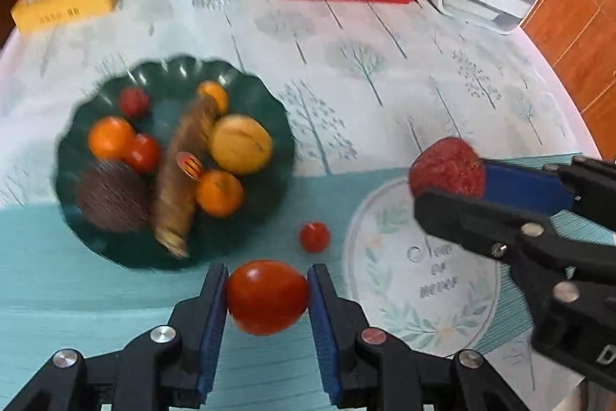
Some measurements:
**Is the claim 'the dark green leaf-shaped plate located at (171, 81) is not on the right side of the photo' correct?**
yes

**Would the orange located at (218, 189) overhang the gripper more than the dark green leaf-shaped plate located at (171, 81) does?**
no

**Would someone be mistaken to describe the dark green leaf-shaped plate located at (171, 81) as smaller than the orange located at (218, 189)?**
yes

